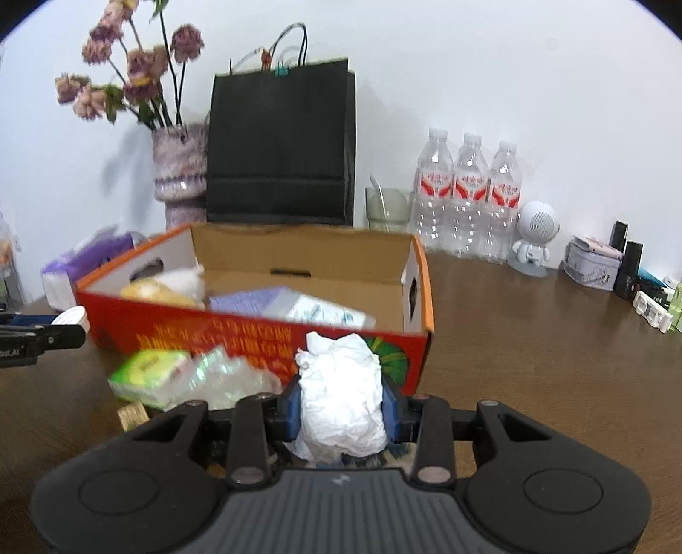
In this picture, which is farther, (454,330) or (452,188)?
(452,188)

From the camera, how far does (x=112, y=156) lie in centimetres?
63.8

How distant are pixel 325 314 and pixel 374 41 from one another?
53.6 centimetres

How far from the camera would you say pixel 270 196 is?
502 millimetres

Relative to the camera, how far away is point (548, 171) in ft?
1.57

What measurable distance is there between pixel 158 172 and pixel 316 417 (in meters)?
0.60

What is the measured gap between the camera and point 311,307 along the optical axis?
257 mm

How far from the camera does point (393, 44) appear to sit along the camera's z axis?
43.1 cm

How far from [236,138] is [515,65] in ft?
1.75

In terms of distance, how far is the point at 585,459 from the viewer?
4.9cm

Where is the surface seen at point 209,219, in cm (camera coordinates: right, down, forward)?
(-24.3, -16.1, 53.4)

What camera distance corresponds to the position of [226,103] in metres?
0.44

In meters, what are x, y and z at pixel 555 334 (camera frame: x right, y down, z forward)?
(0.263, 0.034, 0.328)

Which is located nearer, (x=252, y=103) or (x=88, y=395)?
(x=88, y=395)

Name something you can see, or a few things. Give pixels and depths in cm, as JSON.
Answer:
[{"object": "crumpled white tissue wad", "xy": [341, 396], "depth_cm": 11.1}]

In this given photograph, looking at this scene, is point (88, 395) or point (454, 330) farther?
point (454, 330)

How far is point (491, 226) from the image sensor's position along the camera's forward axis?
0.52 metres

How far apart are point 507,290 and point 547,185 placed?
0.26 m
